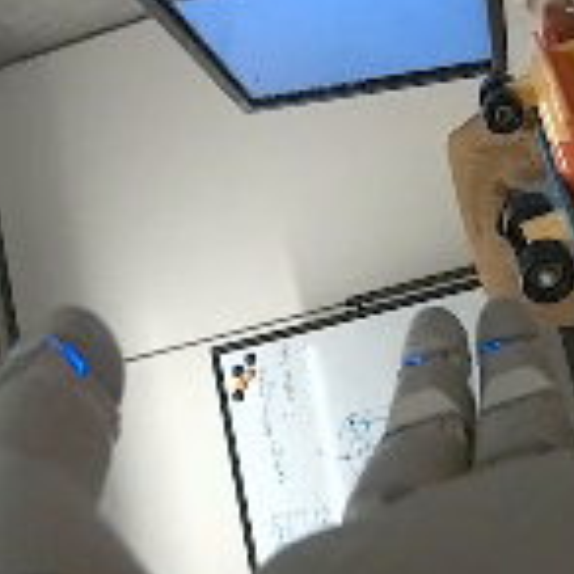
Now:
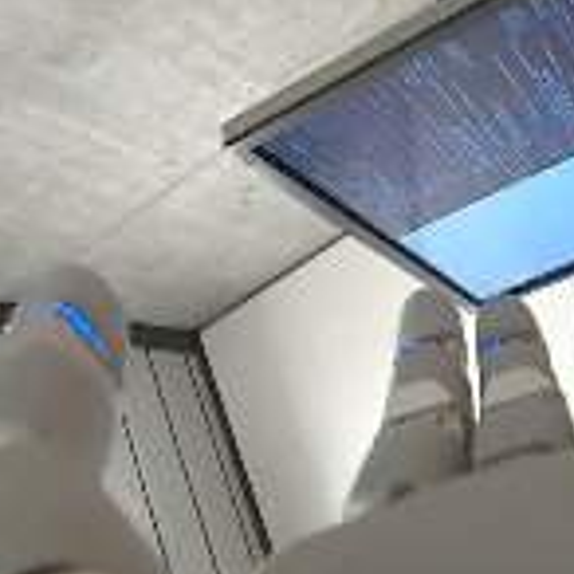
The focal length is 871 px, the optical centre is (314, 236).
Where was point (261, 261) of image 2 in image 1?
[55, 18]
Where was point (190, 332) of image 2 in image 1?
out of view
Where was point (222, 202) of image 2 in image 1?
out of view
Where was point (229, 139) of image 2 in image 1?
out of view
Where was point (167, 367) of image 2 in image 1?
out of view
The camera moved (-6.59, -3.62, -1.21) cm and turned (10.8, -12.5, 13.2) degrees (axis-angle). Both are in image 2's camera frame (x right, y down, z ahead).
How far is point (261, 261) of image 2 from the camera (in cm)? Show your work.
Match in image 1: (55, 18)
Lens distortion: small, but non-square pixels can throw off triangulation
Depth by eye ≈ 253.5 cm
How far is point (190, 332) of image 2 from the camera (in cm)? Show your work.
Match in image 1: out of view, so can't triangulate
Depth by eye ≈ 273.6 cm
